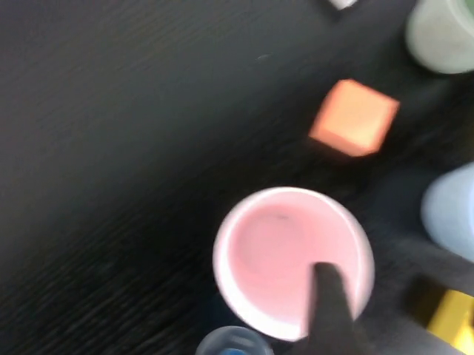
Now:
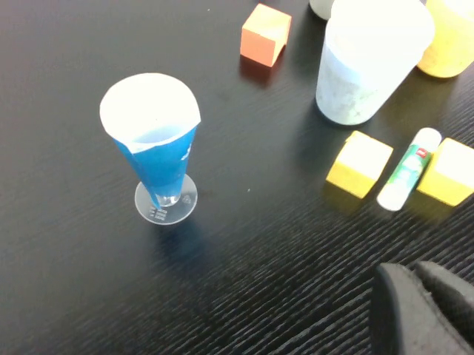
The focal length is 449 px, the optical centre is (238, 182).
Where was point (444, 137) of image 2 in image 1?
out of view
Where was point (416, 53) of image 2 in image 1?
out of view
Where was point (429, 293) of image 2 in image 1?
on the gripper
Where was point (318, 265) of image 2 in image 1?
out of view
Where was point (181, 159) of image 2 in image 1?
out of view
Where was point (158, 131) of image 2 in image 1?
out of view
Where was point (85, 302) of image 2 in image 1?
out of view
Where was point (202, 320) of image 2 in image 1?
out of view
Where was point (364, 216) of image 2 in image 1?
out of view
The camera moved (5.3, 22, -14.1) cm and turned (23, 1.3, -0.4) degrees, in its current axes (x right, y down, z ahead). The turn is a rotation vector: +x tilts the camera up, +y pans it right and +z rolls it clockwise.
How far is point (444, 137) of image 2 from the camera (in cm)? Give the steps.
Match in image 1: out of view, so can't triangulate
Estimated depth ≈ 44.3 cm
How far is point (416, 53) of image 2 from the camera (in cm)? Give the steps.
Match in image 1: out of view, so can't triangulate
Estimated depth ≈ 34.8 cm
